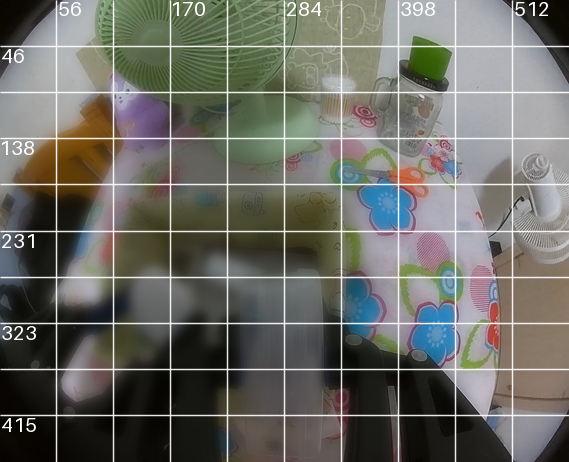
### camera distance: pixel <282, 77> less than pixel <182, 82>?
no

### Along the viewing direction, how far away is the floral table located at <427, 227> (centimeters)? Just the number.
24.0

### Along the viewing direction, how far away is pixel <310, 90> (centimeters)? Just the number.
34.2

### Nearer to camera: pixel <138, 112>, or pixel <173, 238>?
pixel <173, 238>

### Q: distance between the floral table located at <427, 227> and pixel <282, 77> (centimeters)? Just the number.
35.0

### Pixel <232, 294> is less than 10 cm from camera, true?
no

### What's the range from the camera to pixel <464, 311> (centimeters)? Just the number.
19.3

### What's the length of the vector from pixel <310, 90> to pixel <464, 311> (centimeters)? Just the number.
44.1

